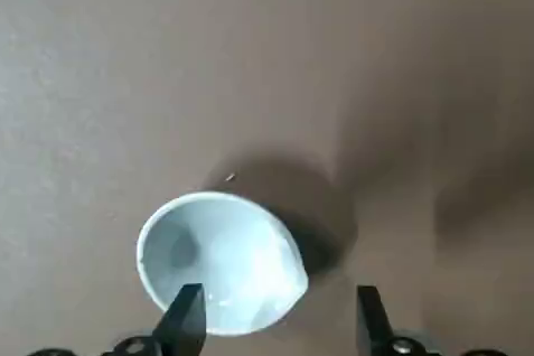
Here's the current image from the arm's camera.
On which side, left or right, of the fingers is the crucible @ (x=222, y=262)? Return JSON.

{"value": "left"}

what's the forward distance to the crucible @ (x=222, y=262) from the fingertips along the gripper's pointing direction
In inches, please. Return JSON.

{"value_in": 1.2}

